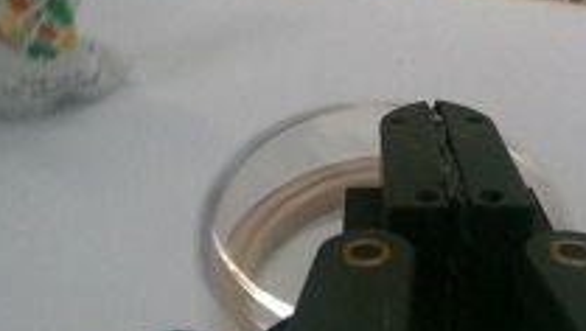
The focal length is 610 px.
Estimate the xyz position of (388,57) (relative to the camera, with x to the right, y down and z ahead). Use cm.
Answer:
(6.4, -7.2, 39.6)

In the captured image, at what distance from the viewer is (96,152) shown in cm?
35.5

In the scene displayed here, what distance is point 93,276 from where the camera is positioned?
0.922ft

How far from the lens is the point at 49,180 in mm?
339

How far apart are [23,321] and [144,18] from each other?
288 mm

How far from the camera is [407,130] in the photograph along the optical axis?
0.11m

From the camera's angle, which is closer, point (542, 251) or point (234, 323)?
point (542, 251)

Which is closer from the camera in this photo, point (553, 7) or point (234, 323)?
point (234, 323)

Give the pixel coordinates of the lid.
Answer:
[270, 203]

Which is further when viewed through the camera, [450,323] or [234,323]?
[234,323]

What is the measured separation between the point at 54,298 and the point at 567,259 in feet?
0.81

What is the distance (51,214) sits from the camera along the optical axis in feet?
1.04

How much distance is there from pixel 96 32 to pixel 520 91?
31.7cm

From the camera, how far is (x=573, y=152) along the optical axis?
295 millimetres

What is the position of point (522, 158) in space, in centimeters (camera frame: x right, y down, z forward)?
(11.7, -0.3, 29.7)

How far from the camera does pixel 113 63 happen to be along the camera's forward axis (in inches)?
15.51

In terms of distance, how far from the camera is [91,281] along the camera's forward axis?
27.8cm

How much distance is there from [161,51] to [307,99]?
0.13 metres
